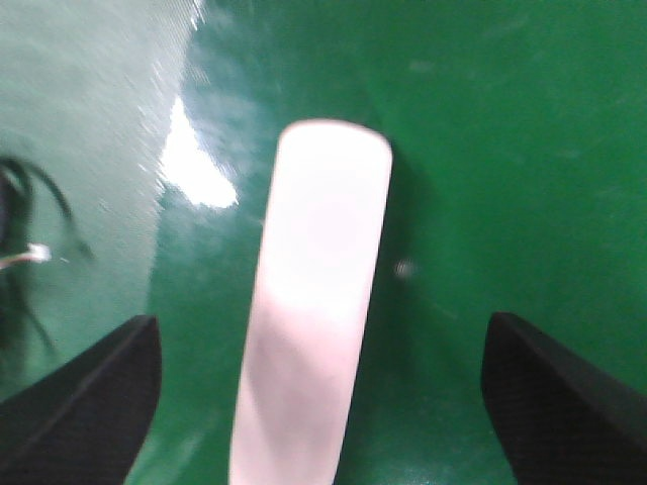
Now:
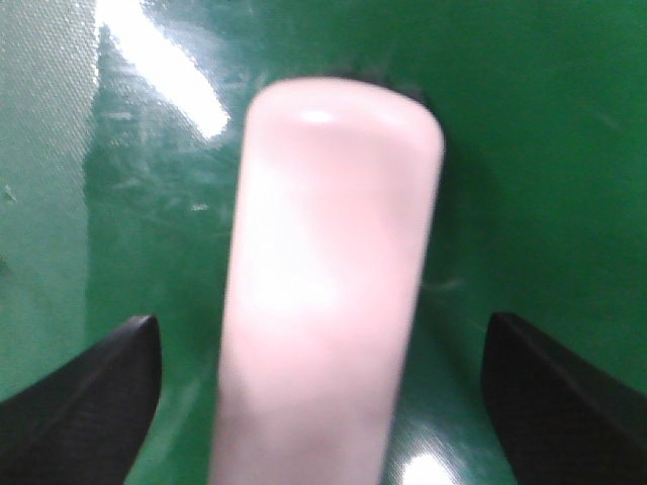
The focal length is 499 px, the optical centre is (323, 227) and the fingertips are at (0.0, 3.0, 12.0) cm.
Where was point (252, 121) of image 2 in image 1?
[281, 147]
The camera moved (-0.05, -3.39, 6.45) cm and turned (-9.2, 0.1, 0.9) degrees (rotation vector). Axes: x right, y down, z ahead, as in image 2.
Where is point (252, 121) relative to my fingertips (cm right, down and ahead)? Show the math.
In image 1: (281, 147)
Lens distortion: small
Without the rotation = (281, 147) rotated by (9.2, -0.1, -0.9) degrees = (276, 63)
Parallax in y = 63 - 121 = -58 px
Pixels from centre = 63 - 227 = -164 px
Depth = (focal length * move down - pixels from centre * move ahead) / parallax = (499 * (-3.39) - (-164) * 6.45) / (-58) = (-1691.61 - (-1057.8)) / (-58) = -633.81 / (-58) = 10.9 cm
Right of the camera = (x - centre x) * depth / focal length = (252 - 323) * 10.9 / 499 = -1.6 cm
Down from the camera = (y - centre y) * depth / focal length = (121 - 227) * 10.9 / 499 = -2.3 cm
From the fingertips = (right, down, depth) - fingertips = (-1.6, -2.3, 10.9) - (0.0, 3.0, 12.0) = (-1.6, -5.3, -1.1) cm
Would the fingertips close on that exact spot? no
